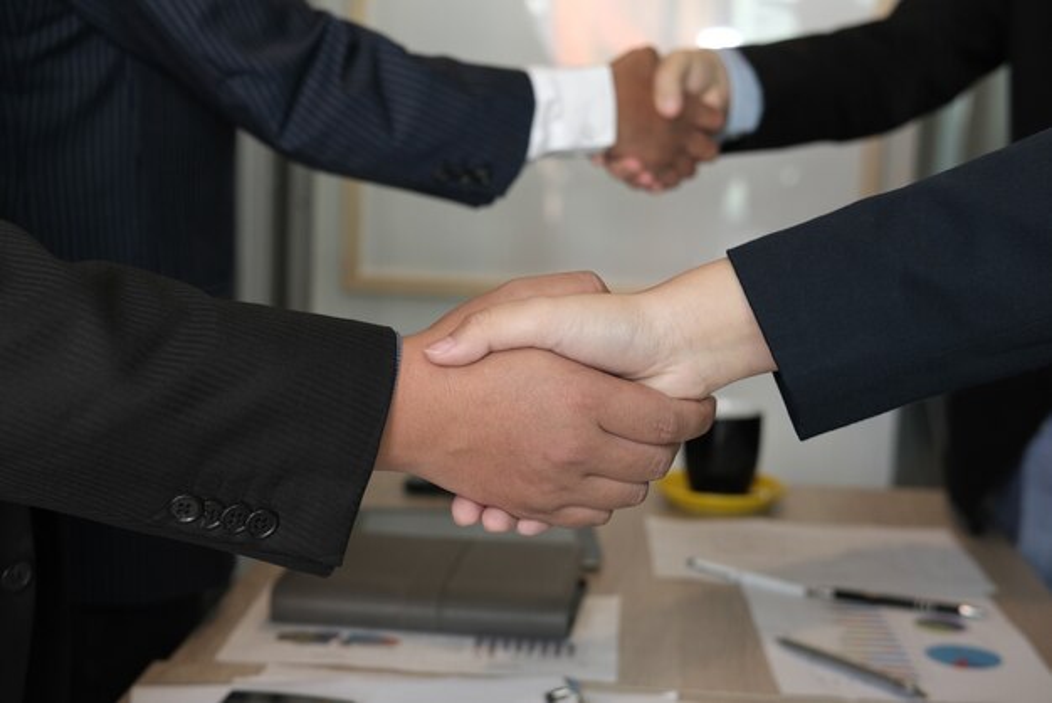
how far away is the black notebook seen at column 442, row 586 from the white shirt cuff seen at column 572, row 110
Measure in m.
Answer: about 0.55 m
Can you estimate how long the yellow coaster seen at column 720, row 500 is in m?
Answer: about 0.12 m
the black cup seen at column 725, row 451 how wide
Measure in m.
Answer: about 0.09 m
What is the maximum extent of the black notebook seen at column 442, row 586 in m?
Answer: about 0.24 m
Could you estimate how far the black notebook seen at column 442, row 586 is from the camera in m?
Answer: about 1.48 m
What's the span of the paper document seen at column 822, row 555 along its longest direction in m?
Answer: about 0.30 m
